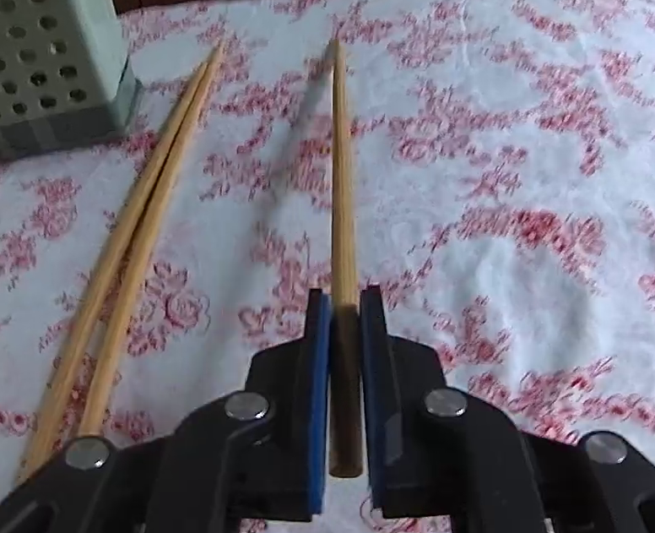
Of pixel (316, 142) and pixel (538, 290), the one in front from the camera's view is pixel (538, 290).
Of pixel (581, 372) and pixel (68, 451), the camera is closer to pixel (68, 451).
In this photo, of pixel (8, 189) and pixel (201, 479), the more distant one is pixel (8, 189).
